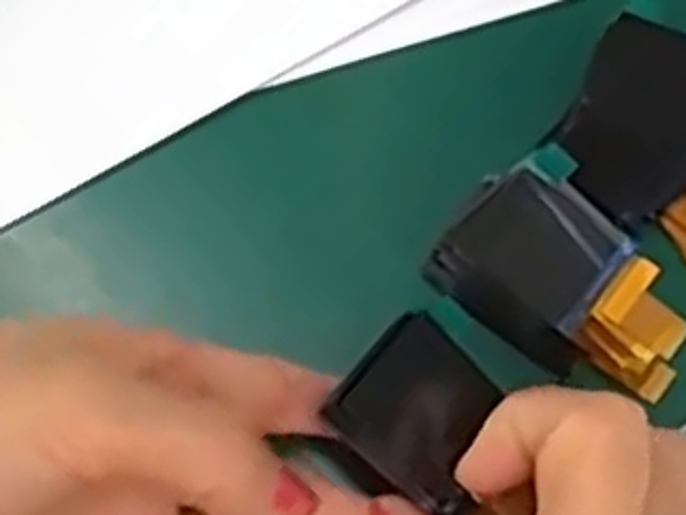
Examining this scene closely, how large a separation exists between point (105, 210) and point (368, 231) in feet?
0.232

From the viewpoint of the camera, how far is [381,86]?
1.181 ft

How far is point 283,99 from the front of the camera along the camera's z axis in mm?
356

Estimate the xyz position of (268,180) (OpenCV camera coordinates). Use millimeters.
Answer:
(-20, -21, 354)

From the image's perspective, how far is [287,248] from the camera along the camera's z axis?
0.352m

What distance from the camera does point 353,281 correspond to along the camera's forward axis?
13.79 inches

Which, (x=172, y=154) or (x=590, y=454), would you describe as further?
(x=172, y=154)

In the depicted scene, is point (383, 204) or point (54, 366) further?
point (383, 204)

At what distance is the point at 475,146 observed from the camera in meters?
0.355

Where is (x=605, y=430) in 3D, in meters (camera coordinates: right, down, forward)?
(0.050, 0.033, 0.255)

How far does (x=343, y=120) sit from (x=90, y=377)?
0.137 m

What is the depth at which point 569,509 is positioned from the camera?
0.823 ft

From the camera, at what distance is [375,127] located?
357mm

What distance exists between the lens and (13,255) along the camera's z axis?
343 millimetres

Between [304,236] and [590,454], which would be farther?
[304,236]

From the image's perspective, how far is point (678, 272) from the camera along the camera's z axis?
0.349 meters

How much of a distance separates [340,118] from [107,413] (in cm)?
13.8

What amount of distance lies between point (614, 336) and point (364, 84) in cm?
10.1

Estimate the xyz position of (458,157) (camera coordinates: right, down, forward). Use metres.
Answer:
(0.031, -0.027, 0.355)

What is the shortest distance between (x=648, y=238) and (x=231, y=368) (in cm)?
12.3
